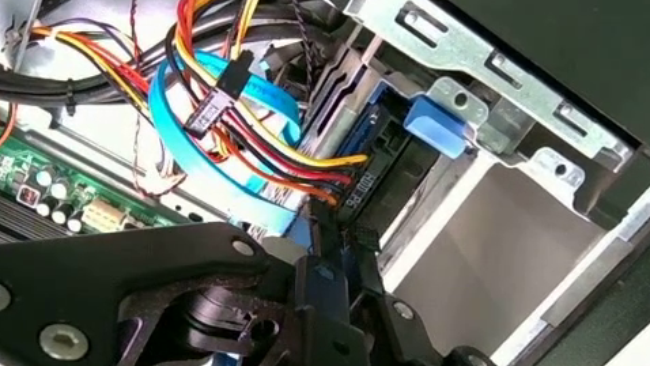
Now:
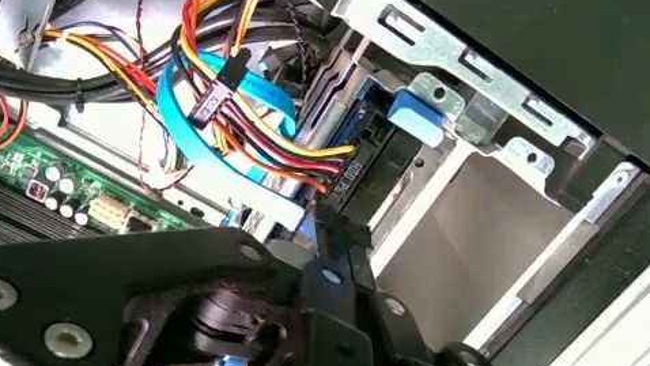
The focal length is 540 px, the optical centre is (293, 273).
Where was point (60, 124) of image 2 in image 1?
[52, 126]
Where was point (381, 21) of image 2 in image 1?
[399, 20]
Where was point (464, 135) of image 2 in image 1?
[486, 144]
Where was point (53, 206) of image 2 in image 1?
[45, 212]
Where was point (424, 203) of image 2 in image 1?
[442, 217]
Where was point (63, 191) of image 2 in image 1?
[55, 196]
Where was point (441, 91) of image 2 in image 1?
[462, 98]
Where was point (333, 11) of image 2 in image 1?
[346, 9]
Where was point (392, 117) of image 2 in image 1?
[409, 126]
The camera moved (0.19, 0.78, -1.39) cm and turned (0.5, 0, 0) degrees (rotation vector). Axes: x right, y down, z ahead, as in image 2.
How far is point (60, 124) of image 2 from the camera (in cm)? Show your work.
Match in image 1: (52, 126)
Lens distortion: small
Corrected for the turn = (52, 126) rotated by (-0.5, 0, 0) degrees = (53, 131)
Shift in x = 53 - 60 = -7 px, too small to triangulate
Depth by eye ≈ 30.9 cm
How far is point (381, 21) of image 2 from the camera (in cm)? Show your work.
Match in image 1: (399, 20)
Lens distortion: small
Corrected for the turn = (399, 20) rotated by (-0.5, 0, 0) degrees = (399, 26)
Shift in x = 399 - 381 = 18 px
Pixels from centre = 399 - 293 = 106 px
Depth = (focal length × move right - pixels from centre × move ahead) / shift = (540 × 0.19 - 106 × (-1.39)) / 18 = (102.6 - (-147.34)) / 18 = 249.94 / 18 = 13.9 cm
